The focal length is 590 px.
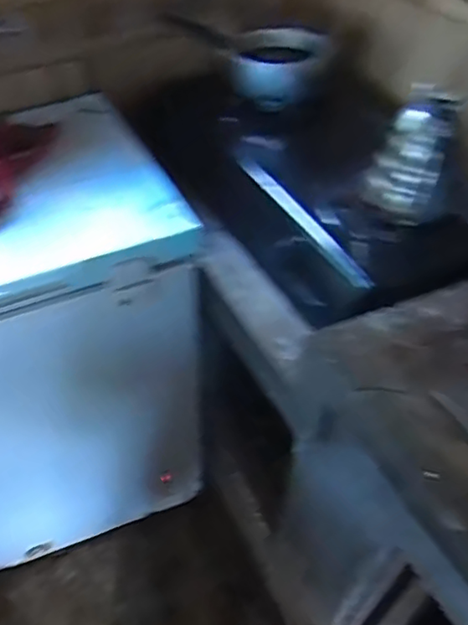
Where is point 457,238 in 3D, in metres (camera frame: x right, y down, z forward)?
(0.317, -0.097, 0.927)

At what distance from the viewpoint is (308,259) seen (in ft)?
3.100

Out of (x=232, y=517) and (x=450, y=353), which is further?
(x=232, y=517)

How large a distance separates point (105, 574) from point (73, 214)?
2.853 feet

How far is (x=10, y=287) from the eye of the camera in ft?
2.865

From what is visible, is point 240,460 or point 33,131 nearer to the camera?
point 33,131

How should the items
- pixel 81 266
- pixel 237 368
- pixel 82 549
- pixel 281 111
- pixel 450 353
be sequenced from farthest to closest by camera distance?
pixel 82 549 → pixel 281 111 → pixel 237 368 → pixel 81 266 → pixel 450 353

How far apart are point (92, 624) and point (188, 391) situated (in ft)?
1.955

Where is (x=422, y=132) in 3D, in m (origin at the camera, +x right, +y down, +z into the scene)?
(0.252, -0.236, 0.904)

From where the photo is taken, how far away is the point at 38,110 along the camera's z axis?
4.013ft

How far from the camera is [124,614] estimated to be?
4.206 ft

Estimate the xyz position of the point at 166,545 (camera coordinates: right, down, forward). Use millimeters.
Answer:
(-169, 585, 1390)

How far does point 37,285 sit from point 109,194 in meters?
0.224

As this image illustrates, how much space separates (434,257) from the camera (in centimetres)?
91.5

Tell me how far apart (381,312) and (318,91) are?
58.0 cm

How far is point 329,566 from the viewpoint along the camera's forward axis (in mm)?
1004

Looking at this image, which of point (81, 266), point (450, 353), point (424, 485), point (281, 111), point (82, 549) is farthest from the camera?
point (82, 549)

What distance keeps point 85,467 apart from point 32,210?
0.590 m

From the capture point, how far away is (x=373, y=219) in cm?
97.3

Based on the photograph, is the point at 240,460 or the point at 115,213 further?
the point at 240,460

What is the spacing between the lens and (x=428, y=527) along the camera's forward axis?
2.069ft

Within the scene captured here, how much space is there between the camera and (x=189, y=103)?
1297 mm

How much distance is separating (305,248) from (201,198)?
0.481 metres
